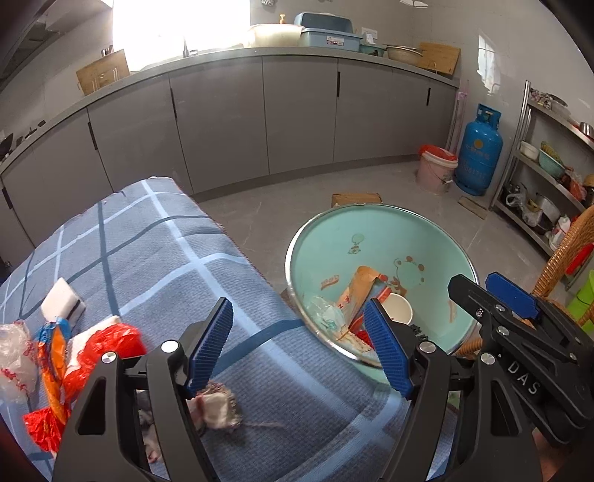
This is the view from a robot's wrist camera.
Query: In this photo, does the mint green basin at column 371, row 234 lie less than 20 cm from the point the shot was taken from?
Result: no
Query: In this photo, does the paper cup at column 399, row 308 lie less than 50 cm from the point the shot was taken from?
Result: yes
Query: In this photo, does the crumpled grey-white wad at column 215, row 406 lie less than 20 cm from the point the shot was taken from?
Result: yes
